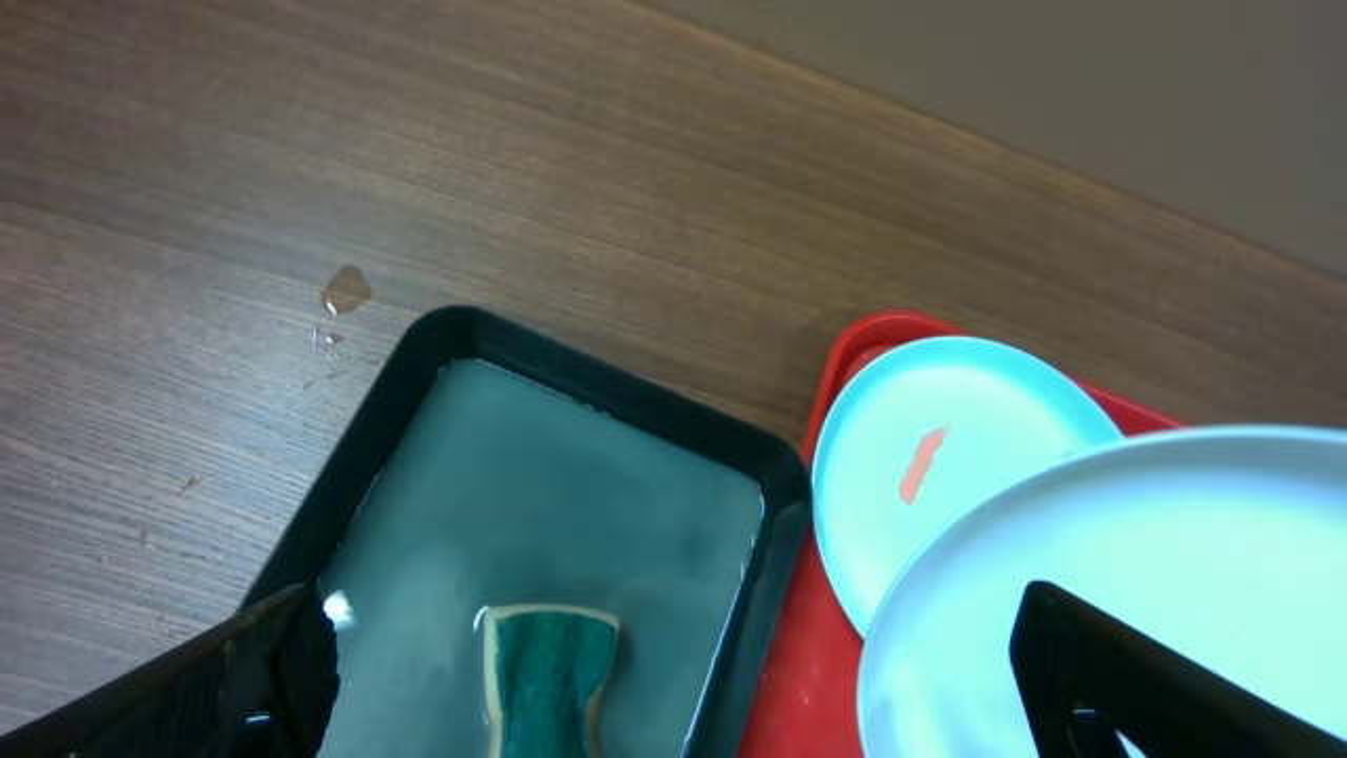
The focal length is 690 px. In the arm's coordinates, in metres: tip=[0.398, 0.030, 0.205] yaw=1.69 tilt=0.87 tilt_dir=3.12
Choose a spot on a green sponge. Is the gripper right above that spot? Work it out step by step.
Green sponge: at (550, 641)
Where the gripper would land: (586, 649)
Offset right in the image ~ -0.015 m
Offset up in the image ~ 0.003 m
Image right, in the arm's axes = (cos(yaw), sin(yaw)) = (cos(1.69), sin(1.69)) = (-0.119, 0.993)
Image up, in the arm's axes = (-sin(yaw), cos(yaw)) = (-0.993, -0.119)
Move = offset right * image right + offset up * image up = -0.015 * (-0.119, 0.993) + 0.003 * (-0.993, -0.119) = (-0.001, -0.015) m
Target = tip + move = (0.398, 0.030) + (-0.001, -0.015) = (0.397, 0.015) m
Distance to move = sqrt((-0.001)**2 + (-0.015)**2) = 0.015 m
Lined up (within 0.02 m)? 0.015 < 0.02, so yes
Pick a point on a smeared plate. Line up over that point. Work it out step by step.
Smeared plate: at (956, 417)
Where the gripper would land: (586, 649)
Offset right in the image ~ 0.188 m
Offset up in the image ~ 0.117 m
Image right, in the arm's axes = (cos(yaw), sin(yaw)) = (cos(1.69), sin(1.69)) = (-0.119, 0.993)
Image up, in the arm's axes = (-sin(yaw), cos(yaw)) = (-0.993, -0.119)
Move = offset right * image right + offset up * image up = 0.188 * (-0.119, 0.993) + 0.117 * (-0.993, -0.119) = (-0.139, 0.173) m
Target = tip + move = (0.398, 0.030) + (-0.139, 0.173) = (0.259, 0.203) m
Distance to move = sqrt((-0.139)**2 + 0.173**2) = 0.222 m
Already lined up (within 0.02 m)? 0.222 >= 0.02, so no
